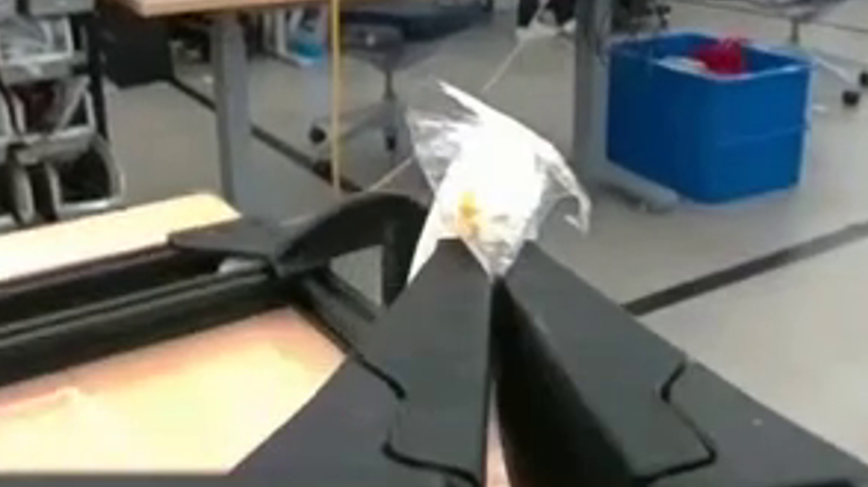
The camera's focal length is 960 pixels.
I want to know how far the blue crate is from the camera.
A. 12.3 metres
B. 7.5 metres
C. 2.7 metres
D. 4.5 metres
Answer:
C
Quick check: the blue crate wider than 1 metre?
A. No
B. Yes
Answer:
A
